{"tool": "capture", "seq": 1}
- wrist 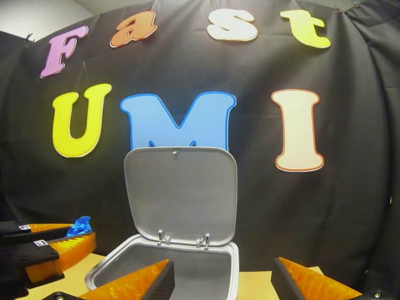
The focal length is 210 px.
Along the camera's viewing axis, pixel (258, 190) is 67.9 centimeters out.
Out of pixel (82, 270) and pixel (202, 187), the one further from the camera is pixel (82, 270).
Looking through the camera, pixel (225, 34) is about 69.8 centimeters away.
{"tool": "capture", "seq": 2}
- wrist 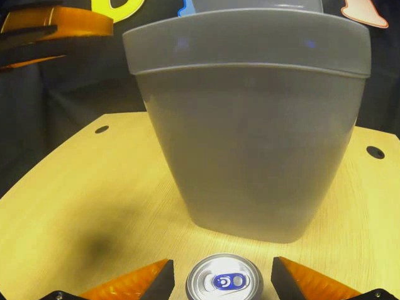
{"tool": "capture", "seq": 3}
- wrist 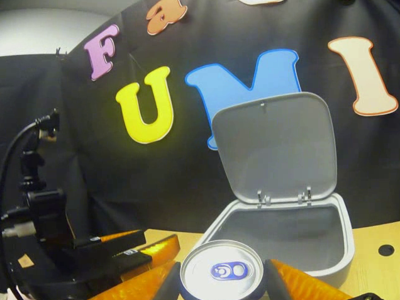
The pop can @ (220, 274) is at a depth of 11.7 centimeters.
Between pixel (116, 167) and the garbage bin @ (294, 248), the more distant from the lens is pixel (116, 167).
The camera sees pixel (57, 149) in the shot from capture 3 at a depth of 100.5 centimeters.
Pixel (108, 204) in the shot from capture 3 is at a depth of 109.8 centimeters.
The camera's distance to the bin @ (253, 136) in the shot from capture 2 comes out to 15.6 centimeters.
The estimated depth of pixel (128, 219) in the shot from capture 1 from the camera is 72.5 centimeters.
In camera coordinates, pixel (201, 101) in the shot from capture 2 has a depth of 15.5 centimeters.
